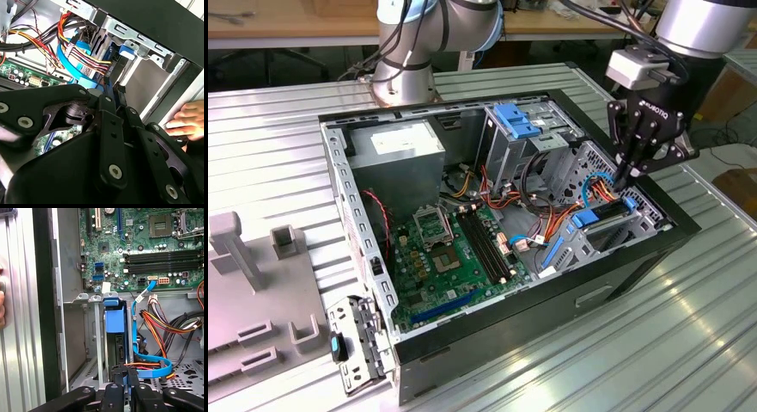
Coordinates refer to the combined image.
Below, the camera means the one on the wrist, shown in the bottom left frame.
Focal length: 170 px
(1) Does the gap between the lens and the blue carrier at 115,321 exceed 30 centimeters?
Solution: nope
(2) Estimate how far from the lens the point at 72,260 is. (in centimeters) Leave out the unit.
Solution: 30.2
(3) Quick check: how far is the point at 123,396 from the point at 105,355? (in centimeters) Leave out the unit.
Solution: 10.6
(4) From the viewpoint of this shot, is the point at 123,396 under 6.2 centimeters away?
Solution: nope
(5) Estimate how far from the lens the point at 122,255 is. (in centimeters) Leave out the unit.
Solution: 33.1
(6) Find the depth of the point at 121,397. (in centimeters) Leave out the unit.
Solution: 9.8
